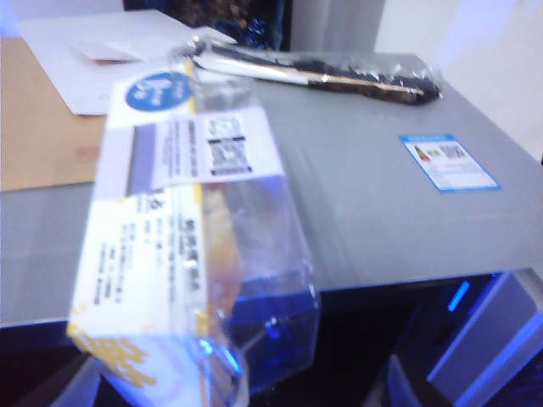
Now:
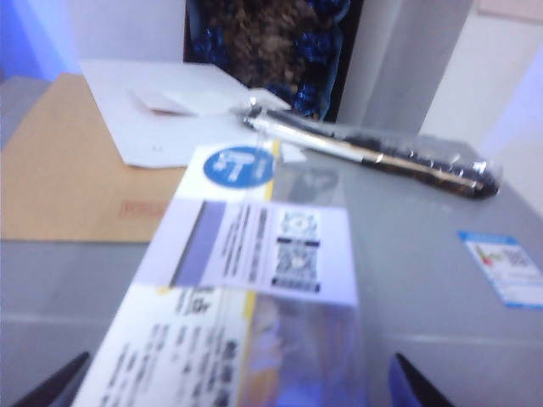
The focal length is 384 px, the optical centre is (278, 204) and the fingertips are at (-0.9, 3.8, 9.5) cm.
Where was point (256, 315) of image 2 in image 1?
[205, 198]
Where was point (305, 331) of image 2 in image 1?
[247, 201]
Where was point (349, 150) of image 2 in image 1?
[295, 75]
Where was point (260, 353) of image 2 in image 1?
[214, 222]
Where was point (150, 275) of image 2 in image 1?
[106, 192]
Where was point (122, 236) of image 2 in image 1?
[82, 177]
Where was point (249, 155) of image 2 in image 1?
[165, 80]
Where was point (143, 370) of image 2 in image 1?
[124, 255]
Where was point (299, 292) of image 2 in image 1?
[235, 175]
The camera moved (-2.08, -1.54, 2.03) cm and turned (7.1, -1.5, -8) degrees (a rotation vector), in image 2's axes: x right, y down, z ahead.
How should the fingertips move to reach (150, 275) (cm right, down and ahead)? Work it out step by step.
Same point in image 1: (106, 192)
Lens distortion: small
Corrected for the turn = (106, 192) rotated by (-7.1, 1.5, 8) degrees = (118, 216)
Shift in y = 216 - 275 = -59 px
Pixels from centre = 216 - 204 = 12 px
Depth = (focal length * move down - pixels from centre * move ahead) / shift = (384 * (-1.54) - 12 * 2.03) / (-59) = (-591.36 - 24.36) / (-59) = -615.72 / (-59) = 10.4 cm
Right of the camera = (x - centre x) * depth / focal length = (150 - 278) * 10.4 / 384 = -3.5 cm
Down from the camera = (y - centre y) * depth / focal length = (275 - 204) * 10.4 / 384 = 1.9 cm
From the fingertips = (right, down, depth) - fingertips = (-3.5, 1.9, 10.4) - (-0.9, 3.8, 9.5) = (-2.6, -1.9, 0.9) cm
Between the fingers? no
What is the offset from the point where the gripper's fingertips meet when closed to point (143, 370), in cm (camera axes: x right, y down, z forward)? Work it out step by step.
Same point in image 1: (124, 255)
Lens distortion: small
Corrected for the turn = (124, 255) rotated by (-7.1, 1.5, 8) degrees = (123, 282)
Shift in y = 282 - 370 = -88 px
Pixels from centre = 282 - 204 = 78 px
Depth = (focal length * move down - pixels from centre * move ahead) / shift = (384 * (-1.54) - 78 * 2.03) / (-88) = (-591.36 - 158.34) / (-88) = -749.7 / (-88) = 8.5 cm
Right of the camera = (x - centre x) * depth / focal length = (143 - 278) * 8.5 / 384 = -3.0 cm
Down from the camera = (y - centre y) * depth / focal length = (370 - 204) * 8.5 / 384 = 3.7 cm
From the fingertips = (right, down, depth) - fingertips = (-3.0, 3.7, 8.5) - (-0.9, 3.8, 9.5) = (-2.1, -0.1, -1.0) cm
Between the fingers? maybe
